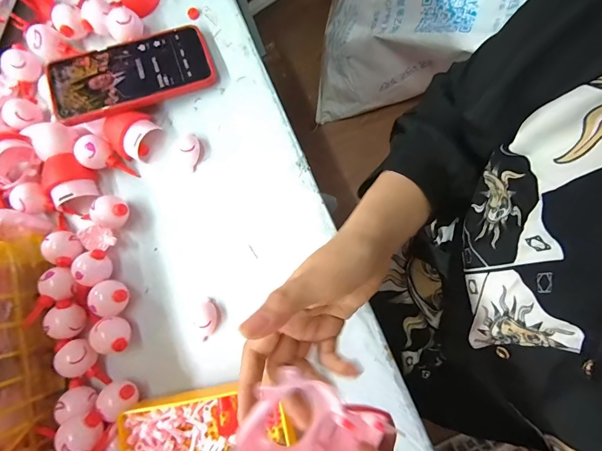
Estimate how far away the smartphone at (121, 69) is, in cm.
34.9
